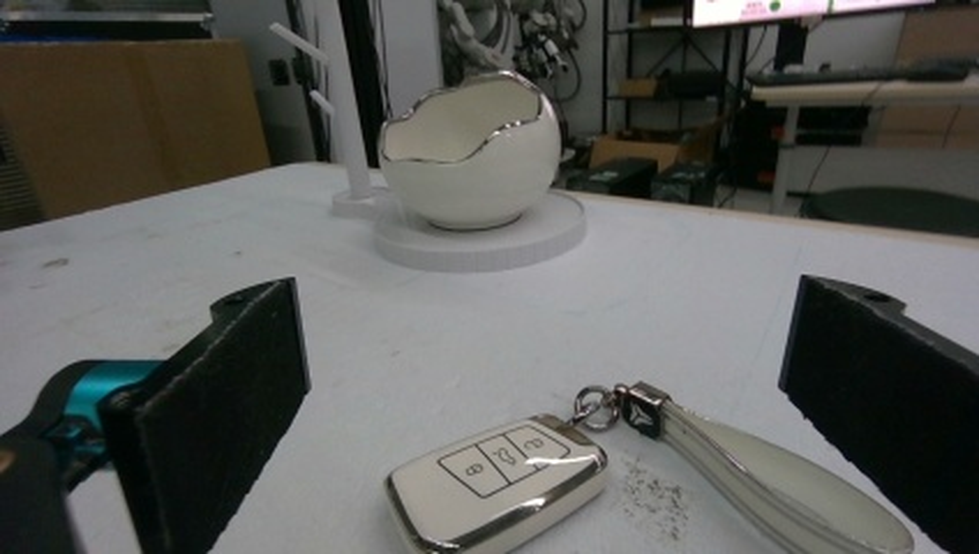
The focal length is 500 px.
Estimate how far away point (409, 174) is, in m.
0.34
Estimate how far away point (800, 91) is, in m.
1.19
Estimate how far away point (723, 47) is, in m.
2.80
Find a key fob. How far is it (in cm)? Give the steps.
Pixel: (495, 488)
Edge pixels: (399, 529), (601, 448)
Apparent size = √((601 - 399)² + (529 - 448)²) = 218 px
Real size ≈ 6.7 cm
Depth = focal length · real size / apparent size = 500 · 6.7 / 218 = 15.4 cm
